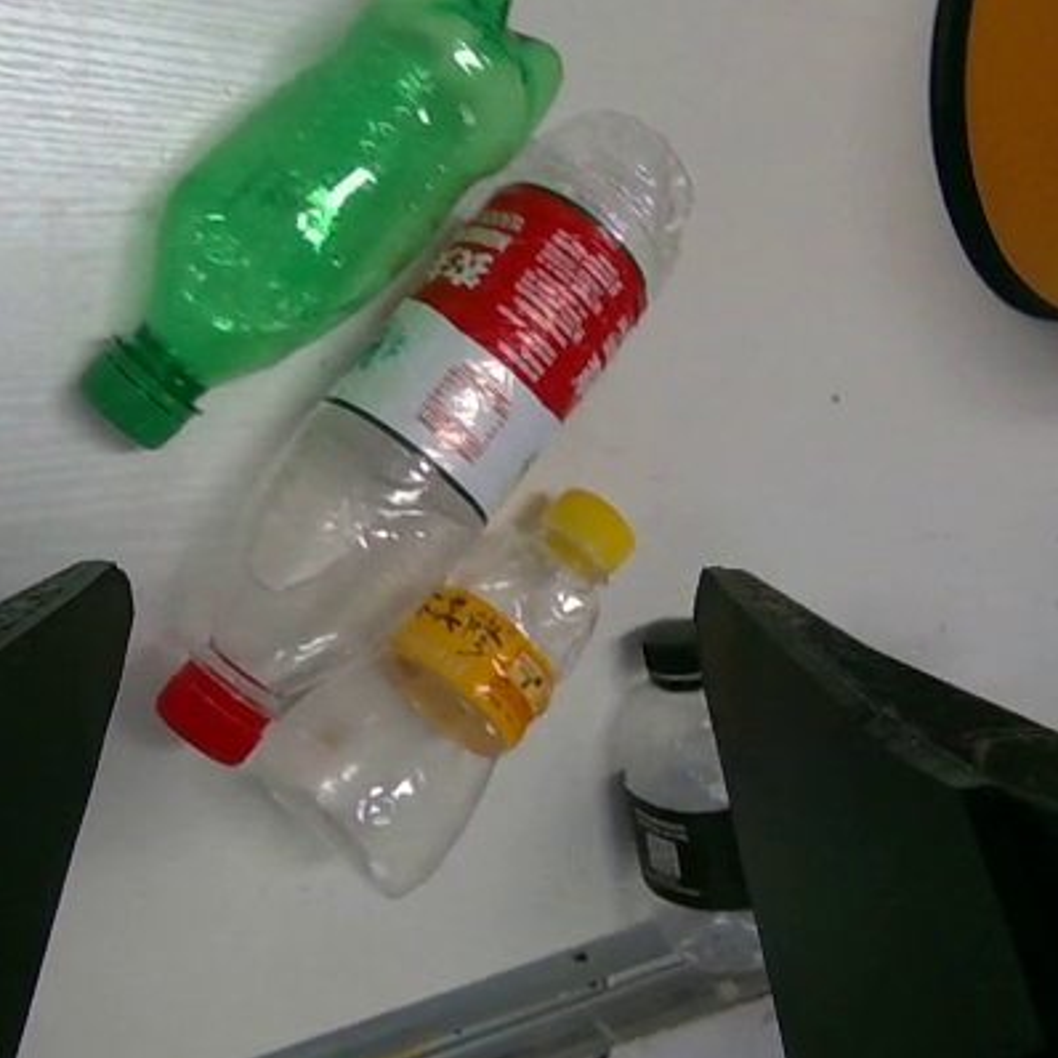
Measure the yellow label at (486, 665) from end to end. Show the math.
True span ≈ 5.1 cm
Edge pixels: (420, 609), (542, 713)
Span in the image = √((542 - 420)² + (713 - 609)²) = 160 px
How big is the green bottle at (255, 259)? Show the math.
True span ≈ 15.5 cm
Edge pixels: (100, 411), (507, 14)
Span in the image = √((507 - 100)² + (411 - 14)²) = 569 px
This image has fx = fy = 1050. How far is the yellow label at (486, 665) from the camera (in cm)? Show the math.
Distance from the camera = focal length · true span / span in the image = 1050 · 5.1 / 160 = 33.5 cm
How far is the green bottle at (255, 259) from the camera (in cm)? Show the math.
Distance from the camera = focal length · true span / span in the image = 1050 · 15.5 / 569 = 28.6 cm
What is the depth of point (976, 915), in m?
0.071
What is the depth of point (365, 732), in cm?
34.5
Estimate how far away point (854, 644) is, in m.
0.112
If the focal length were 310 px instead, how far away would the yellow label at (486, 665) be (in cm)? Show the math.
Distance from the camera = focal length · true span / span in the image = 310 · 5.1 / 160 = 9.9 cm
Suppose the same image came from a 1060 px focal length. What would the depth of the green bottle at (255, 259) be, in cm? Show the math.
Distance from the camera = focal length · true span / span in the image = 1060 · 15.5 / 569 = 28.9 cm
